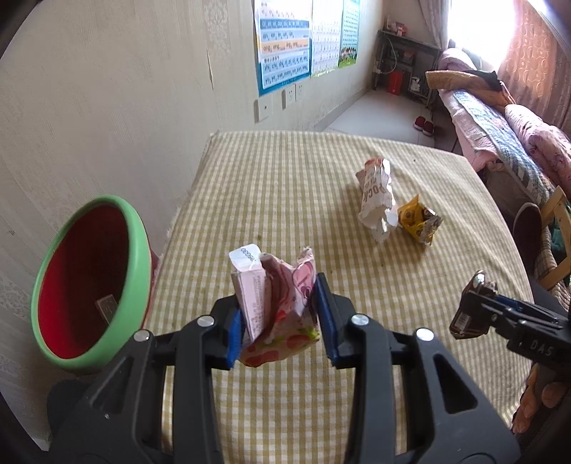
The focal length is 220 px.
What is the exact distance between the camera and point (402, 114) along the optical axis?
1.552 metres

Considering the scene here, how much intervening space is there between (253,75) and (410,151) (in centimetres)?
52.9

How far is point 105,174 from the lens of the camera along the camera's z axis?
1.119 feet

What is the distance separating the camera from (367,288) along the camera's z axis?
0.203 metres

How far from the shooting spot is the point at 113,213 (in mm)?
236

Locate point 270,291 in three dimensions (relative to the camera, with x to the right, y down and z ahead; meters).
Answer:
(-0.007, 0.033, 0.104)

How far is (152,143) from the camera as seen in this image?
420mm

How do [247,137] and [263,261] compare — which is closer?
[263,261]

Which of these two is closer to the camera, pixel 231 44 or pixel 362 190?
pixel 362 190

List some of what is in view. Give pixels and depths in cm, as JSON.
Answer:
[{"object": "table", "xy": [286, 186], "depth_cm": 29.2}, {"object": "crushed pink carton", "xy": [275, 303], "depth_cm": 10.3}, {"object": "green-rimmed bin", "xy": [137, 250], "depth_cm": 19.2}]

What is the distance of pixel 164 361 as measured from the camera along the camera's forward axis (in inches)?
2.48

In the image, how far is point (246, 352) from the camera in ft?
0.329

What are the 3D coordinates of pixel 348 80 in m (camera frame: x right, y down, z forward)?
(0.474, -1.053, 1.306)

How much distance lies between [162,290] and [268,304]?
6.24 inches

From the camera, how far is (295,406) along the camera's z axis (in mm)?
136

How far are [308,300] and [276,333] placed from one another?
0.023m

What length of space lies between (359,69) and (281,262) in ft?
6.368
